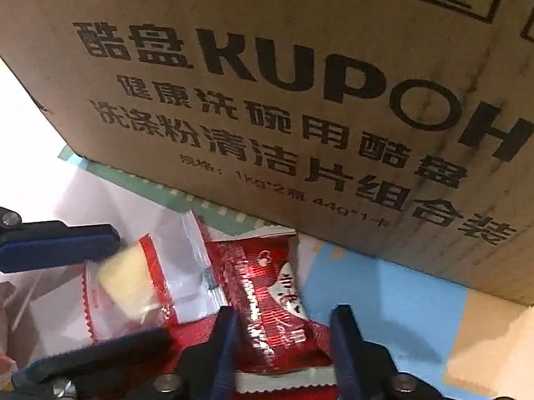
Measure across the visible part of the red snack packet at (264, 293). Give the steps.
True size ≈ 4.9 cm
Endpoints: (249, 238), (286, 371)
Apparent size = √((286 - 249)² + (371 - 238)²) = 138 px
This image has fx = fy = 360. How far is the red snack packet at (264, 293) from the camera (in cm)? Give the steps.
Depth = focal length · true size / apparent size = 360 · 4.9 / 138 = 12.8 cm
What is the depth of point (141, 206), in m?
0.154
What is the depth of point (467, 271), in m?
0.114
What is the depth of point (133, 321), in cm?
12.2
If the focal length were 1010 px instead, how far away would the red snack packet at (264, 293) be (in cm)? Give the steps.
Depth = focal length · true size / apparent size = 1010 · 4.9 / 138 = 35.9 cm
